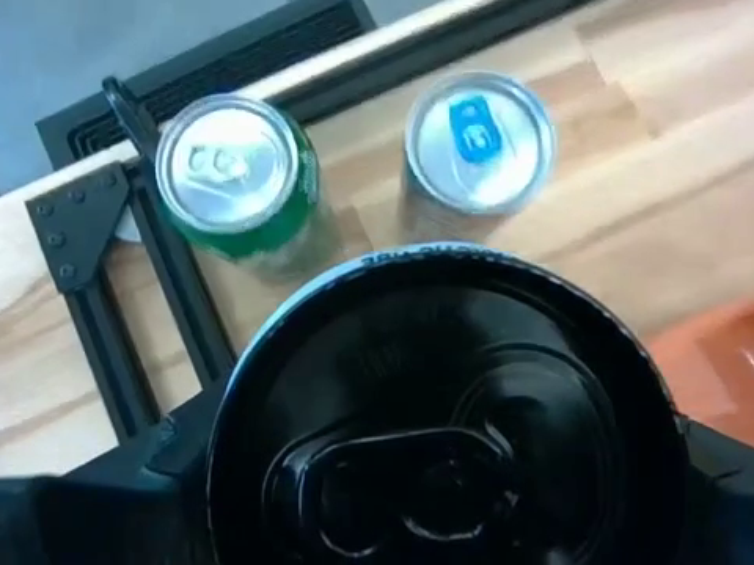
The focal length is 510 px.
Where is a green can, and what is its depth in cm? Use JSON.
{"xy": [237, 164], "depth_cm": 19.2}
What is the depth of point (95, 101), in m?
0.650
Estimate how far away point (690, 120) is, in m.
0.310
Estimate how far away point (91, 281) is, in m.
0.291
